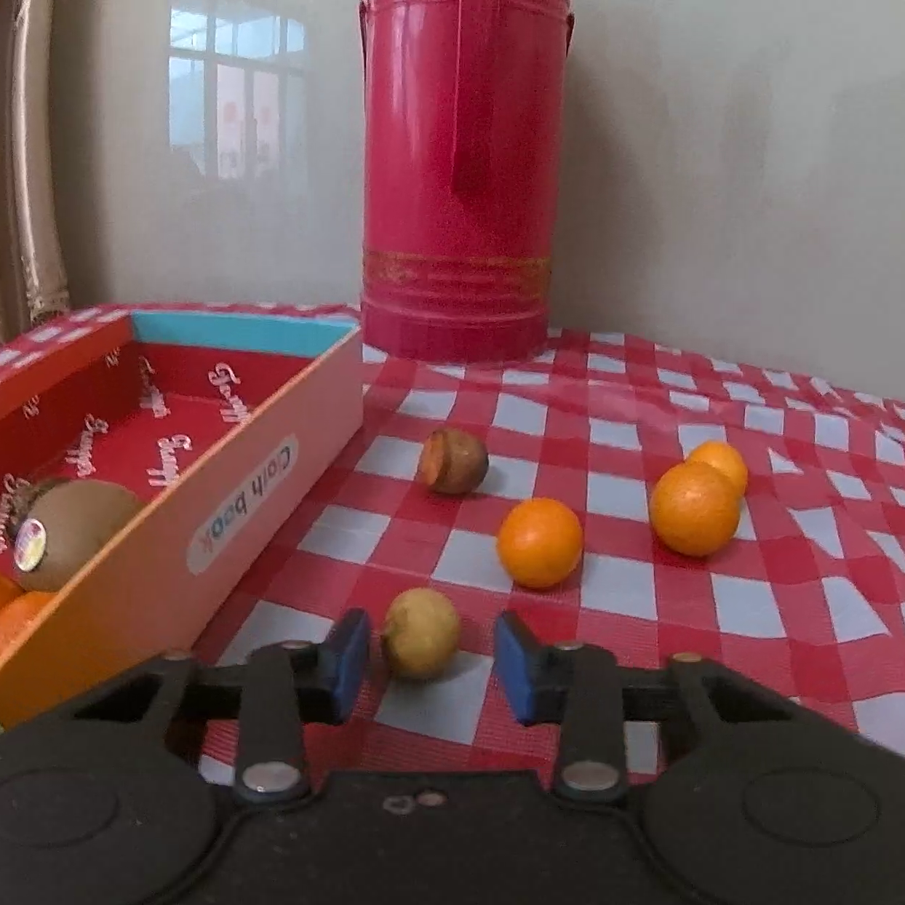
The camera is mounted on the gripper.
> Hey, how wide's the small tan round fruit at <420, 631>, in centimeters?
2.2 centimeters.
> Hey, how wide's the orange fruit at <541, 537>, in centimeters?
3.2 centimeters.
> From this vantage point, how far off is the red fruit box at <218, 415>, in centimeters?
29.3 centimeters.
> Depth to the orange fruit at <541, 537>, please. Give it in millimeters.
182 millimeters.
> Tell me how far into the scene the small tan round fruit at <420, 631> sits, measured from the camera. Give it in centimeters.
15.0 centimeters.
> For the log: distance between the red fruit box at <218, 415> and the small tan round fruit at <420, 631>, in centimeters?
20.4 centimeters.
